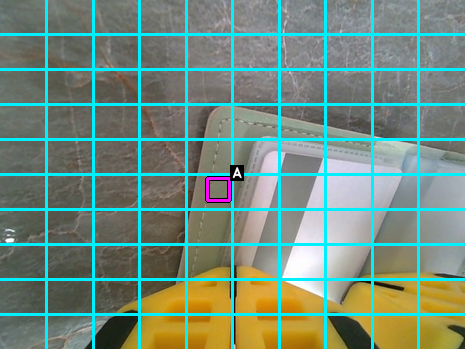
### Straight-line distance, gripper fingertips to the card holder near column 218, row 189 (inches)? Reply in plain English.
That's about 1.3 inches.

